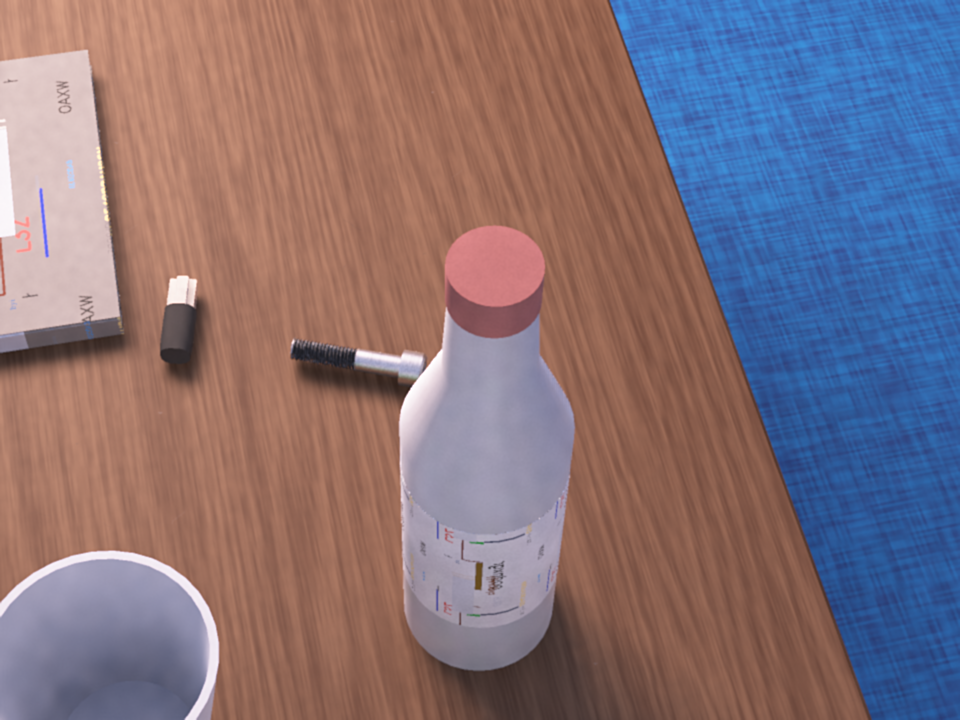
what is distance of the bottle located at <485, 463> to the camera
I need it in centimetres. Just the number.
61.5
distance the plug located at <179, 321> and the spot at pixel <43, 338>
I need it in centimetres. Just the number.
6.0
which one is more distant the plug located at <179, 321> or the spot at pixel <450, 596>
plug located at <179, 321>
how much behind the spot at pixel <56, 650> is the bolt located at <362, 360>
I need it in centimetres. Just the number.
10.8
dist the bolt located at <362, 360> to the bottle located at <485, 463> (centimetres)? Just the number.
20.0
